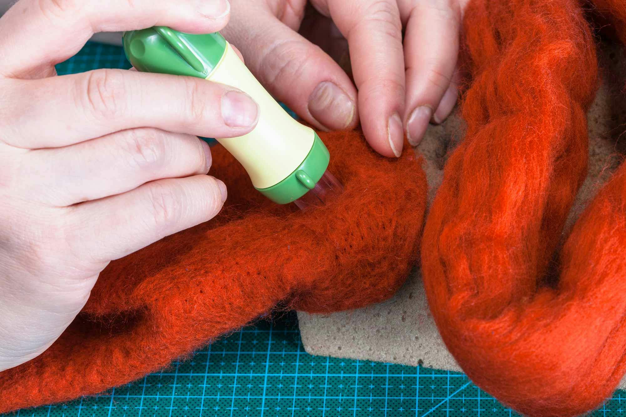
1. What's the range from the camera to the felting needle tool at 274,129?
0.283 meters
